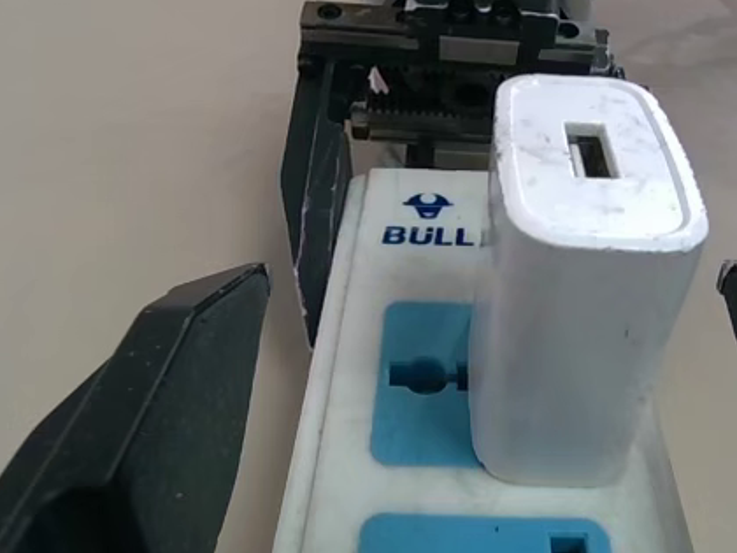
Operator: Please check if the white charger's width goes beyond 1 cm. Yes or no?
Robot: Yes.
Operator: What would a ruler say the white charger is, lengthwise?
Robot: 5.9 cm.
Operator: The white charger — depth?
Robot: 7.7 cm.
